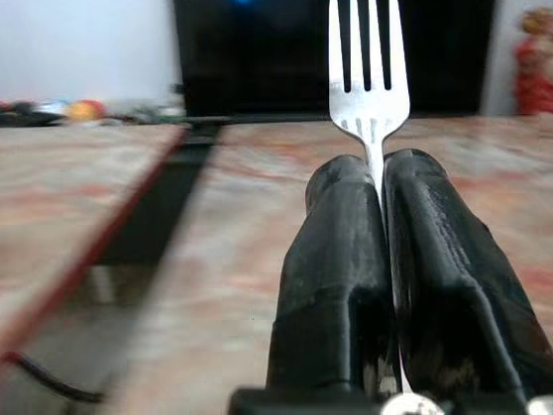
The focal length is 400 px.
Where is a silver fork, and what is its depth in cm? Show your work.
Pixel: (369, 115)
Edges: (329, 94), (407, 93)
Span in the image = √((407 − 329)² + (94 − 93)²) = 78 px
Real span ≈ 2.3 cm
Distance from the camera = focal length × real span ÷ span in the image = 400 × 2.3 ÷ 78 = 11.8 cm
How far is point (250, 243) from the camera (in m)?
0.43
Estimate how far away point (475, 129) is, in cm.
89.6
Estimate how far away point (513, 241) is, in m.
0.44
